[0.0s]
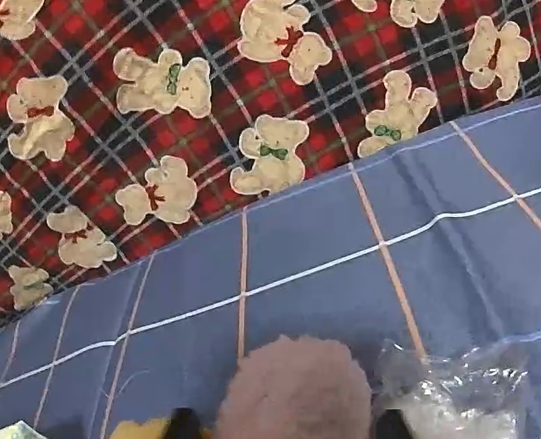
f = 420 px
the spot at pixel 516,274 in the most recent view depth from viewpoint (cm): 17
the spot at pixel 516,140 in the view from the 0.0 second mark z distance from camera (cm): 25
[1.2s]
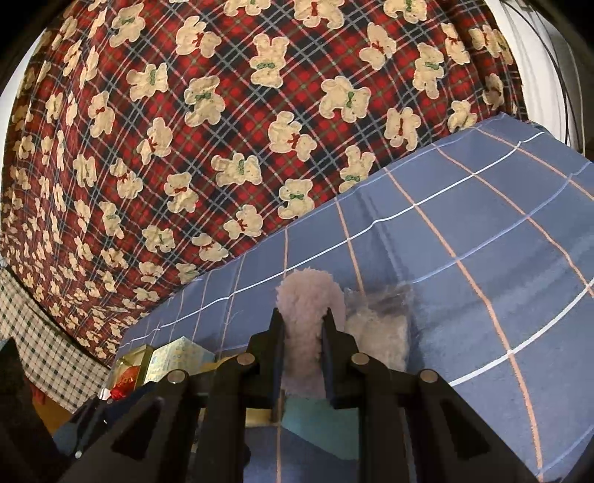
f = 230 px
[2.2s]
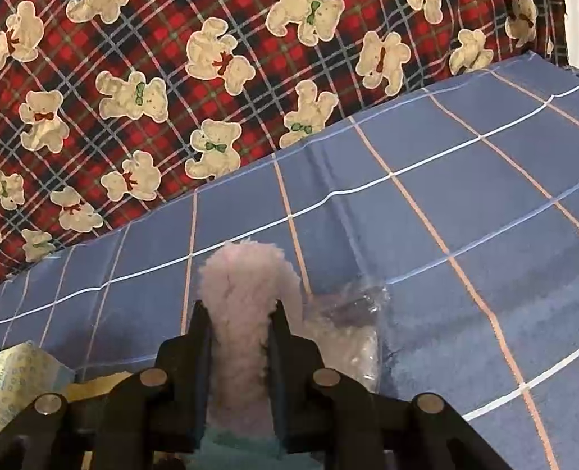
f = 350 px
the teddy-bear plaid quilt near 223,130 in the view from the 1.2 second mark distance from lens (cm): 27
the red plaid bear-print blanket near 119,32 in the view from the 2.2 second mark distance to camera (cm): 24
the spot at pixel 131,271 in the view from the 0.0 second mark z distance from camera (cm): 34
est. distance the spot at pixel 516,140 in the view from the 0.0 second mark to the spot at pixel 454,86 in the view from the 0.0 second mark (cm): 7
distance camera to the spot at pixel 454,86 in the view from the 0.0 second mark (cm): 29
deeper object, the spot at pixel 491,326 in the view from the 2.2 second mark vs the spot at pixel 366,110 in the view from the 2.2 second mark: spot at pixel 366,110 in the view from the 2.2 second mark
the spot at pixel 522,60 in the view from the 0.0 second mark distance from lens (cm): 28
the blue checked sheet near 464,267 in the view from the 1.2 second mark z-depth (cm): 15
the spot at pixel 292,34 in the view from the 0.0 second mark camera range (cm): 28
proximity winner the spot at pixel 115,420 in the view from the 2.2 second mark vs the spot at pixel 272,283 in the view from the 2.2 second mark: spot at pixel 115,420 in the view from the 2.2 second mark
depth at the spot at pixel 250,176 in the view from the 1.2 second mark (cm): 32
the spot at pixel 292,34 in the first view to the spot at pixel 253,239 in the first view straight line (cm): 15
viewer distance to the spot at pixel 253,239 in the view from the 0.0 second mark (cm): 30
